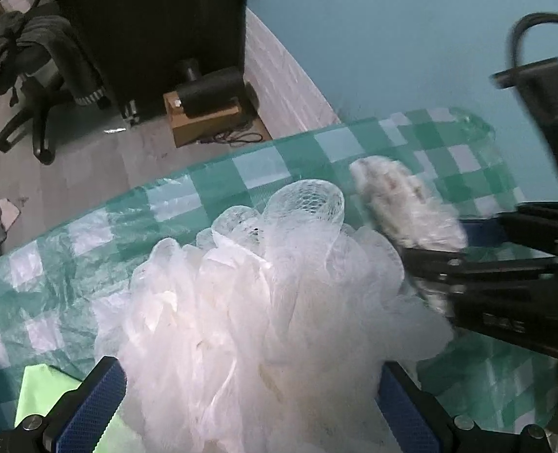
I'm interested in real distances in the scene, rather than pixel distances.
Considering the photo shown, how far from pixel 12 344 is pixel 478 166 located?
1.517 ft

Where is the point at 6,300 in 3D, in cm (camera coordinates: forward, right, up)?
(16.3, -22.3, -5.1)

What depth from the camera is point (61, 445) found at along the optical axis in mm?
44

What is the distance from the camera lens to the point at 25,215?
798mm

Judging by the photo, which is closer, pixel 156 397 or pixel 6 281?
pixel 156 397

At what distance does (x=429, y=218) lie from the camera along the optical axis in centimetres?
16.7

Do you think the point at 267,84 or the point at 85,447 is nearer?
the point at 85,447

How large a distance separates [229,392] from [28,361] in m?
0.191

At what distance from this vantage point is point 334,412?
9.2 centimetres

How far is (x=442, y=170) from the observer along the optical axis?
9.79 inches

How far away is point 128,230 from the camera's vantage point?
0.196m

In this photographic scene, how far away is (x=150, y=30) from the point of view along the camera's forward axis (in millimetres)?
612

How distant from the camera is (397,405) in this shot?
80 mm

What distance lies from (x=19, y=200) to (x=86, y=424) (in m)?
1.195

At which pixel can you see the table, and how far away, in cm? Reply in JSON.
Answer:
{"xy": [200, 179], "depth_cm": 21.6}

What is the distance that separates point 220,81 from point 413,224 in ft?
2.610

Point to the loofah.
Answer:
(259,334)

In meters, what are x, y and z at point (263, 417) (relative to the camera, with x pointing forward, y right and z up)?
(0.091, -0.004, -0.067)

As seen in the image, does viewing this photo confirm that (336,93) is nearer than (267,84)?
Yes
